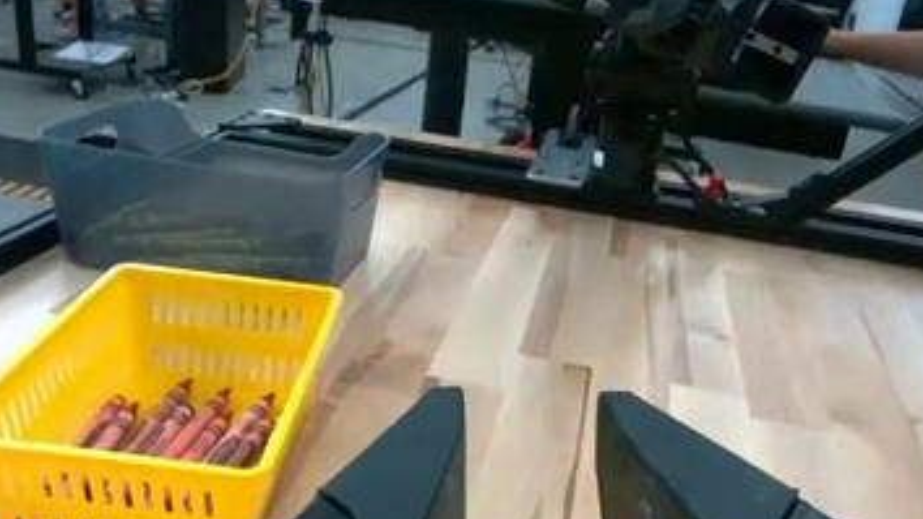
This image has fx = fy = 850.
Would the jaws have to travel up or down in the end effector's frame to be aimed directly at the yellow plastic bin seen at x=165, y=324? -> down
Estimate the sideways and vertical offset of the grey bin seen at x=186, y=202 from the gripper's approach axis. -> left by 6.7 in, then down by 2.8 in
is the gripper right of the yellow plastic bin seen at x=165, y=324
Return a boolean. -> true
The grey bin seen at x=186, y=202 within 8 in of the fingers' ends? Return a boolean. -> false
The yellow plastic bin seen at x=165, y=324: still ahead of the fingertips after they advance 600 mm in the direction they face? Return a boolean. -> false
